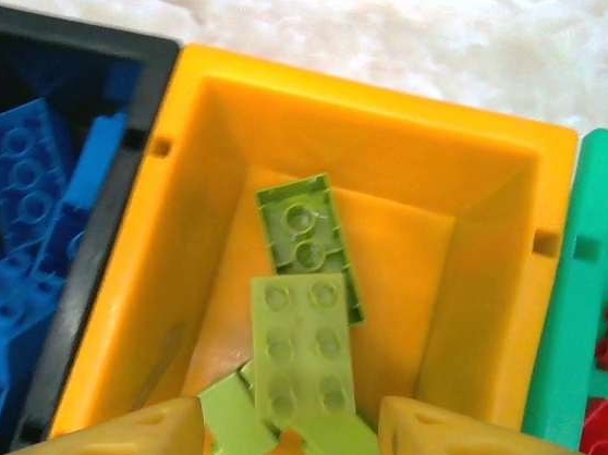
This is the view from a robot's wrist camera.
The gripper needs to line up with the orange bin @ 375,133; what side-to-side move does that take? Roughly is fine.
right by 27 mm

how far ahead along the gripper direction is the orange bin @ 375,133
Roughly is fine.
68 mm

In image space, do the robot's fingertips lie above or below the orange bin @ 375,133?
below

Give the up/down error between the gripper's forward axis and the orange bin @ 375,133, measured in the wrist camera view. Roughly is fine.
up by 49 mm

